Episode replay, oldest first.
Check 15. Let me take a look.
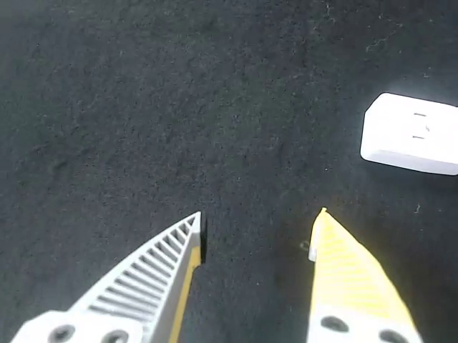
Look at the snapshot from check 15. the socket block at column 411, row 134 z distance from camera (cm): 15
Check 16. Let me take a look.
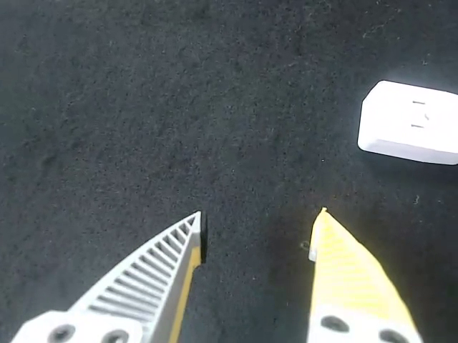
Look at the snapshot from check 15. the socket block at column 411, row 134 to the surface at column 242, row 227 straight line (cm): 9
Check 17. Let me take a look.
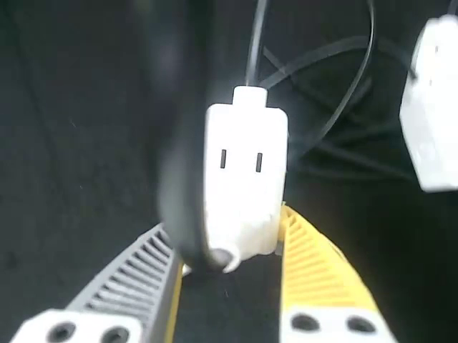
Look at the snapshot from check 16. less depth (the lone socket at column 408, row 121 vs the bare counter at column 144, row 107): lone socket
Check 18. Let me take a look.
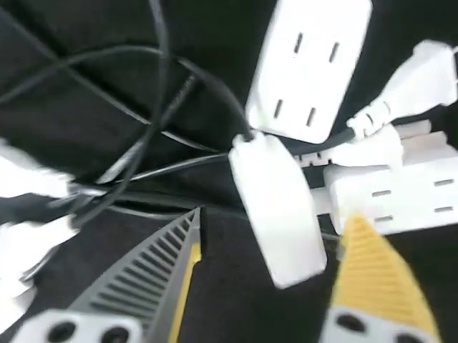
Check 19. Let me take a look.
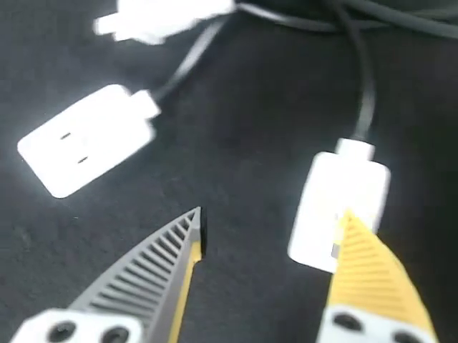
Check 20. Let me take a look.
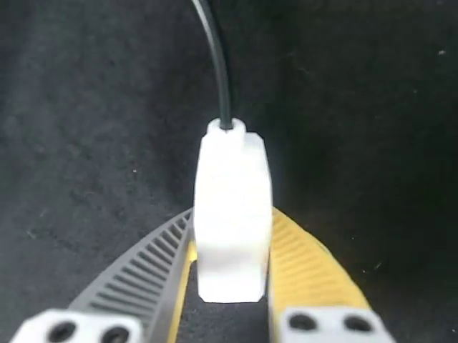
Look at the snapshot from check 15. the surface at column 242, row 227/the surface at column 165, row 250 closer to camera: surface at column 165, row 250
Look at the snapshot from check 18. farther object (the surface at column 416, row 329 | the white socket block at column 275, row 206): white socket block at column 275, row 206
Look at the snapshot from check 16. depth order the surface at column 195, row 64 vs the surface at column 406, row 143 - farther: surface at column 195, row 64
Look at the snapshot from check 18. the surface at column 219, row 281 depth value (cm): 16
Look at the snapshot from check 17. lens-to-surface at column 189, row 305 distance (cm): 21
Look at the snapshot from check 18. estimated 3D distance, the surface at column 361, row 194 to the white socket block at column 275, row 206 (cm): 4
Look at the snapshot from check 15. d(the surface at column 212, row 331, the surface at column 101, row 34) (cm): 20
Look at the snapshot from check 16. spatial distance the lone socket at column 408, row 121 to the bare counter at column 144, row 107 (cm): 14
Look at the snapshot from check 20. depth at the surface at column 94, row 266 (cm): 13
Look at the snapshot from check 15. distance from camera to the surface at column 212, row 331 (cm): 16
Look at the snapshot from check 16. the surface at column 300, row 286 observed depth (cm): 15
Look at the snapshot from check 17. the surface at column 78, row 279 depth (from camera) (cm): 23
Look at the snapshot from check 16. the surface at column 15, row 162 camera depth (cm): 20
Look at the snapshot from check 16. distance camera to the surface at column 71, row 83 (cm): 21
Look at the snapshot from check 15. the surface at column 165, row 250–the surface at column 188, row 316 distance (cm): 8
